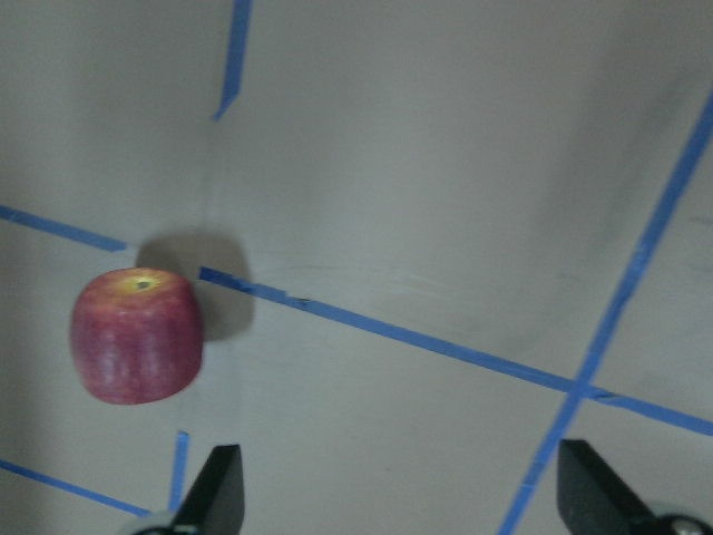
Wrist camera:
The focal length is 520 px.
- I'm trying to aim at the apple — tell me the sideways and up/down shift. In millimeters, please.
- left 134 mm; up 13 mm
